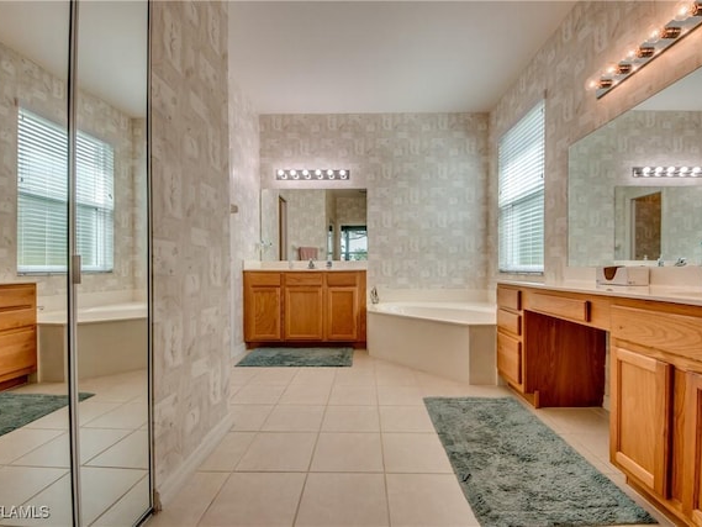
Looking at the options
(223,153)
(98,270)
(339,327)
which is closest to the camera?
(98,270)

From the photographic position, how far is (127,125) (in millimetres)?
1198

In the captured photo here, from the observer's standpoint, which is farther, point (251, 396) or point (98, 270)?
point (251, 396)

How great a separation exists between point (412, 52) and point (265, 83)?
58.7 inches

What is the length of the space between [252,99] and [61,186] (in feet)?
11.2

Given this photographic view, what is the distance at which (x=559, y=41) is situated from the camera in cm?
271

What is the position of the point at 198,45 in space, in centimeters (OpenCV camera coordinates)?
(-71, -101, 167)

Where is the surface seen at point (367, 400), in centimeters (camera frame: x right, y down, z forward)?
(11, 93, 242)

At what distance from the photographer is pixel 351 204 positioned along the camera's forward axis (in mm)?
4364

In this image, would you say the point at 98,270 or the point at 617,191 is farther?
the point at 617,191

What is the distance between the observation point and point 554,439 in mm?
1829

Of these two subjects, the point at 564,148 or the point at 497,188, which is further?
the point at 497,188

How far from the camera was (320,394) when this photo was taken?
2.54 meters

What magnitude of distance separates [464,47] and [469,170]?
62.0 inches

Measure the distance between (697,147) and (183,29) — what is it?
7.94ft

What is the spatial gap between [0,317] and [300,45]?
2.88 meters

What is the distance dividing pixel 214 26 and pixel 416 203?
292 cm

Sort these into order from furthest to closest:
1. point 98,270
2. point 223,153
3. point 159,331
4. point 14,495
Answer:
point 223,153 > point 159,331 > point 98,270 > point 14,495

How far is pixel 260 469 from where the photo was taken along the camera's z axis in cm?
161

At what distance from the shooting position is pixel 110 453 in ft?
3.72

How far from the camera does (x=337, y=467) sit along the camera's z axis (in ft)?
5.30

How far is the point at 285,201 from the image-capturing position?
14.4 feet

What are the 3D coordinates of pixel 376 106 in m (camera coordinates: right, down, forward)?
(0.30, -1.80, 4.08)
